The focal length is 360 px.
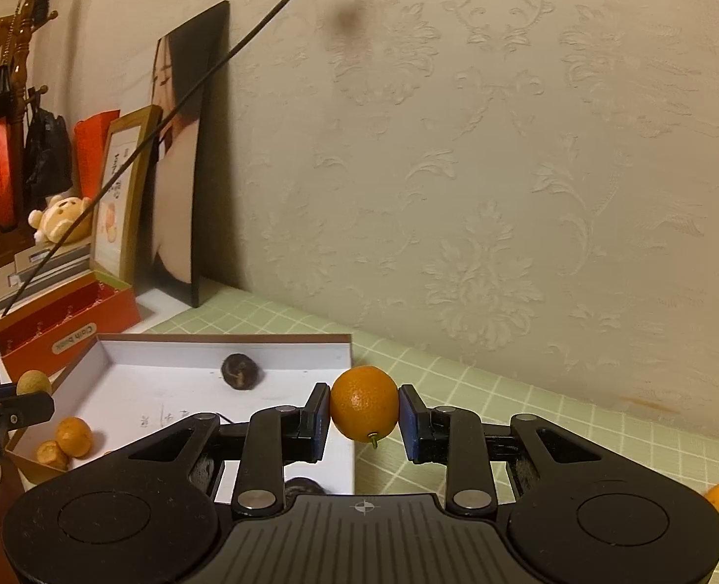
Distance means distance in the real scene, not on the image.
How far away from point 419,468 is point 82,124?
39.16 inches

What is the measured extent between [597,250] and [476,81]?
0.20 metres

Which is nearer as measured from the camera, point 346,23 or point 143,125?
point 346,23

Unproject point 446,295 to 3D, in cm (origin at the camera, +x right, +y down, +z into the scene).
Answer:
(10.0, 0.4, 41.6)

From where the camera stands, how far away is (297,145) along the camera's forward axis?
456 mm

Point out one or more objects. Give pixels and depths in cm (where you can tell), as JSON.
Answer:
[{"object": "green grid mat", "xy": [586, 432]}, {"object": "orange citrus", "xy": [363, 404], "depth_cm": 12.8}]

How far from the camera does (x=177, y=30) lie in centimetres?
48.4

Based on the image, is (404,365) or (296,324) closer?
(404,365)

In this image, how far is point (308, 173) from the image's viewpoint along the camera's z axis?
18.18 inches

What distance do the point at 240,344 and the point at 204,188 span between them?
1.132 feet

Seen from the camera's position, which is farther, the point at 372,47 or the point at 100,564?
the point at 372,47

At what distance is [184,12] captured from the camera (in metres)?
0.48

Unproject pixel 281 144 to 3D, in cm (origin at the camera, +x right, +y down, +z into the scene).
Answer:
(-10.6, -20.3, 46.8)

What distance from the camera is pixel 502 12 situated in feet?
0.86

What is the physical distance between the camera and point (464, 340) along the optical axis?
1.385 ft

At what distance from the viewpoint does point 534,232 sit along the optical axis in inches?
13.21

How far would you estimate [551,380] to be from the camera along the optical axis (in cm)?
37.4

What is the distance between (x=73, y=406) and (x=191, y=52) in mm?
548
